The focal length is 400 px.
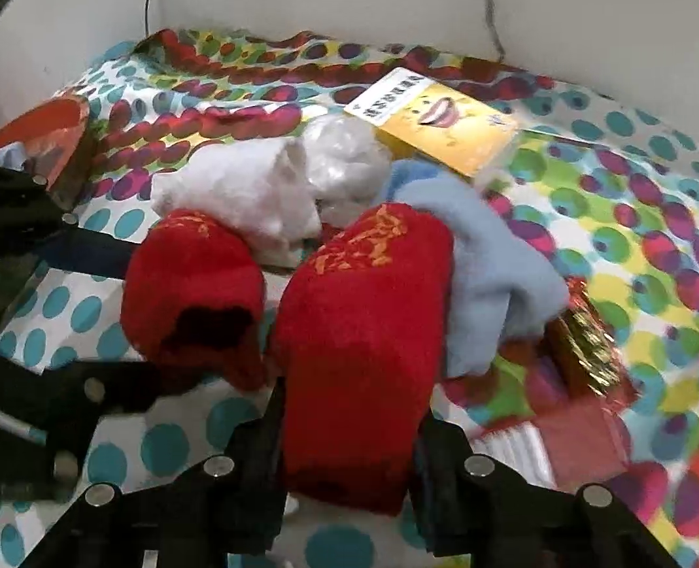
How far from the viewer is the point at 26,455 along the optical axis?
0.068 m

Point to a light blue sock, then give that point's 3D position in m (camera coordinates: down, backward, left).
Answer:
[487,262], at (-0.008, -0.137, -0.049)

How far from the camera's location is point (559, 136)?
0.742 feet

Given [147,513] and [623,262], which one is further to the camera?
[623,262]

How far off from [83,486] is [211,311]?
4.70 inches

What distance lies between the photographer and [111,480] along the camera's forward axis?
0.465ft

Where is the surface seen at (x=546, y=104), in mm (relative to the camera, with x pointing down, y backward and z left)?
(-130, -244, -142)

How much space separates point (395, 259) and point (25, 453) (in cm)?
11.1

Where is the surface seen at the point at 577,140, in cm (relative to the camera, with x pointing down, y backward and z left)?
(-9.5, -22.4, -15.2)

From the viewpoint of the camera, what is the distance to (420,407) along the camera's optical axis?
92 mm

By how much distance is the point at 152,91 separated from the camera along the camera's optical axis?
0.974ft

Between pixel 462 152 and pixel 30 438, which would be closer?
pixel 30 438

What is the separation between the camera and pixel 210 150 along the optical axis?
161 mm

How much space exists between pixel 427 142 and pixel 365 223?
9.1 cm

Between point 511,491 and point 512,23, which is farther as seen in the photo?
point 512,23

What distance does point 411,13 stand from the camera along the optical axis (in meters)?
0.274

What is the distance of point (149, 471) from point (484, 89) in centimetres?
31.6

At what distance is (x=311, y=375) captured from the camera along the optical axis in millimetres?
90
